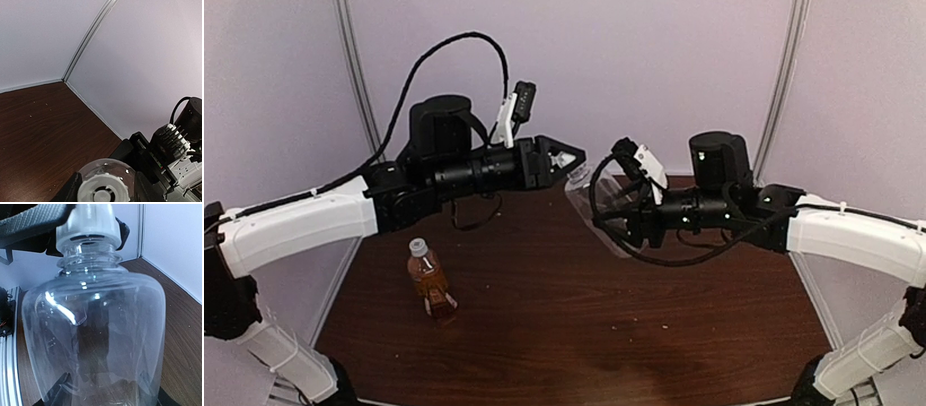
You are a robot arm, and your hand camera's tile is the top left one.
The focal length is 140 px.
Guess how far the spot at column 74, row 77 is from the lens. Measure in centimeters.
Approximately 85.7cm.
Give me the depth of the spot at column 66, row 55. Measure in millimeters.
Approximately 744mm.
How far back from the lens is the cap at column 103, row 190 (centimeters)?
Approximately 8.4cm.
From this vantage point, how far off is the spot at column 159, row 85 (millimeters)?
Approximately 619mm.
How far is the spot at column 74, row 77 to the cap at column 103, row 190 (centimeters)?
Approximately 81.7cm.
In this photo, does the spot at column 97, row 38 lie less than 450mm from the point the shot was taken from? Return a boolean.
False
